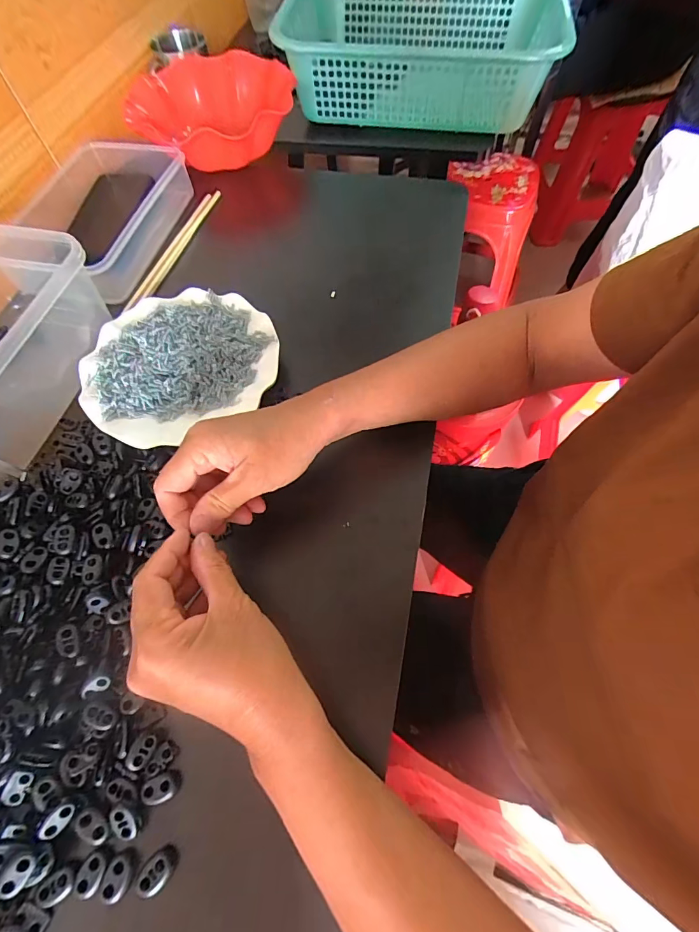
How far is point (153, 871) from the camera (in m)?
0.233
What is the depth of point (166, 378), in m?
0.389
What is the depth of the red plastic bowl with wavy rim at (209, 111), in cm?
59.5
